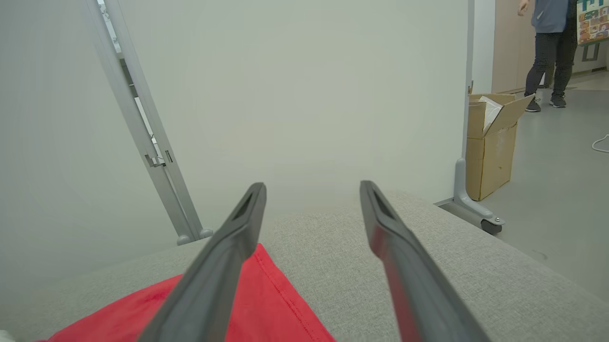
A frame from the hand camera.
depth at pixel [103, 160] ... 600mm
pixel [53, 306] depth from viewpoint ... 322mm
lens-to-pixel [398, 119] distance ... 771mm
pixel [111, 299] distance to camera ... 316mm
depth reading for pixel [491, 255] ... 286mm
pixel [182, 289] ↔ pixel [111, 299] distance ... 378mm
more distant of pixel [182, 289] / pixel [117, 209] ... pixel [117, 209]
